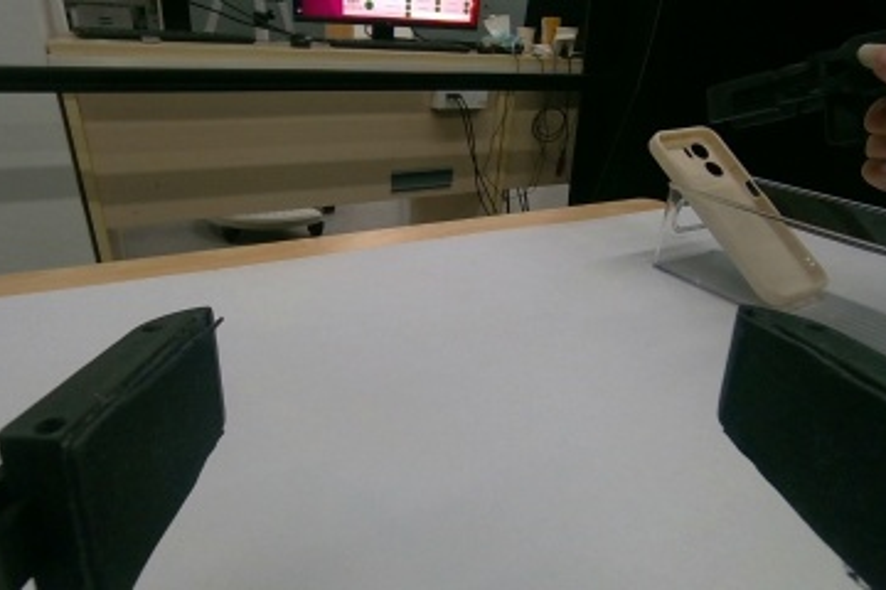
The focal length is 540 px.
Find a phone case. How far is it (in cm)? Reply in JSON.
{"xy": [781, 271], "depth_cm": 39.0}
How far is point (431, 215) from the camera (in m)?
2.073
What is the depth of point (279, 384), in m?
0.289
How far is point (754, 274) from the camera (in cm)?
39.0
